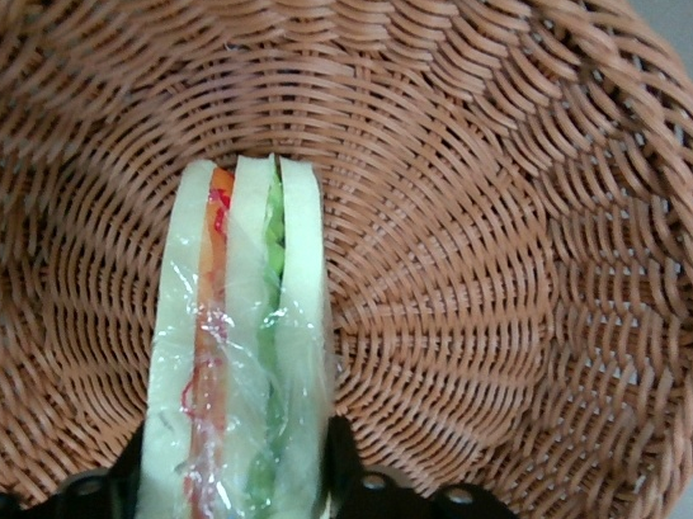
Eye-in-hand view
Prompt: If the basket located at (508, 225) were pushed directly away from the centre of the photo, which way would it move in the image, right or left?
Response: right

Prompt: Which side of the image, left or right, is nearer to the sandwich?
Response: left

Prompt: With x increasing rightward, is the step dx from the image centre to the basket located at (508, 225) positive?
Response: yes

